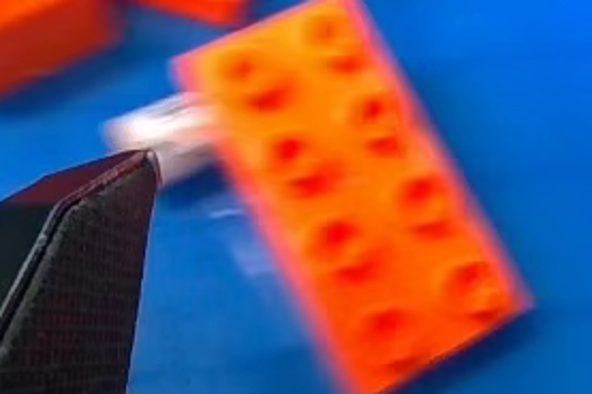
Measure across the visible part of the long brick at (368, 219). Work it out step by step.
Real size ≈ 6.6 cm
Edge pixels: (265, 21), (442, 361)
Size in pixels = √((442 − 265)² + (361 − 21)²) = 383 px
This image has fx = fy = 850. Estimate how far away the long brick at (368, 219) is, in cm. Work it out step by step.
Distance from the camera = focal length × real size ÷ size in pixels = 850 × 6.6 ÷ 383 = 14.6 cm
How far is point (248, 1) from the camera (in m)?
0.178
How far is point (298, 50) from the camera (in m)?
0.152
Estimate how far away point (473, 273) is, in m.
0.140
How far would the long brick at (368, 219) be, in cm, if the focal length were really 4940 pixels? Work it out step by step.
Distance from the camera = focal length × real size ÷ size in pixels = 4940 × 6.6 ÷ 383 = 85.1 cm
